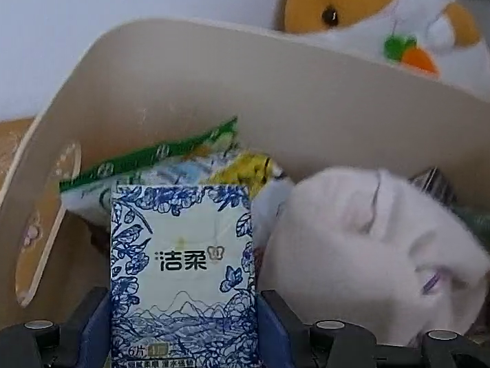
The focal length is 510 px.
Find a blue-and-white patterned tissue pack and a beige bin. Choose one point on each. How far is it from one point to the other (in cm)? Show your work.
Blue-and-white patterned tissue pack: pixel (181, 242), depth ≈ 13.4 cm
Beige bin: pixel (151, 80), depth ≈ 26.9 cm
Offset in the image plane ≈ 7.2 cm
Depth offset = 26.9 − 13.4 = 13.5 cm
Total distance = √(offset in the image plane² + depth offset²) = √(7.2² + 13.5²) = 15.3 cm
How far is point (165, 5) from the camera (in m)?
0.321
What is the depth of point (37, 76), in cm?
33.5
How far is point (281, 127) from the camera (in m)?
0.288
